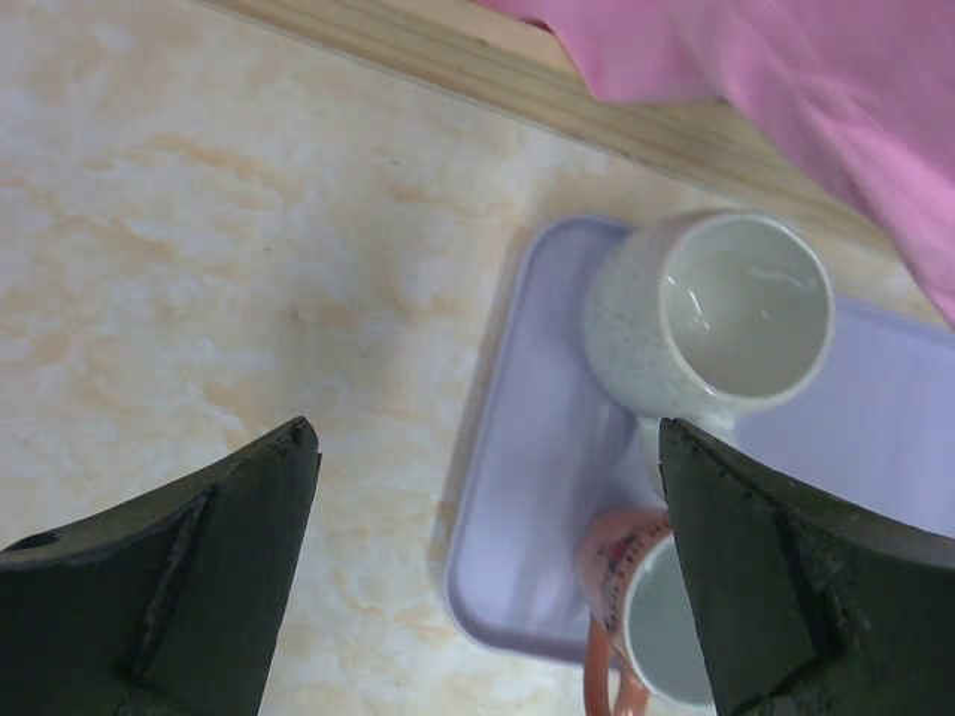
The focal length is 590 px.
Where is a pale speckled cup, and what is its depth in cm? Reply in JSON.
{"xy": [708, 313], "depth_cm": 31.0}
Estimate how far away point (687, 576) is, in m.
0.127
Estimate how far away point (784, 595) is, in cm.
8.5
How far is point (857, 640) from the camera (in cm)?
6.8
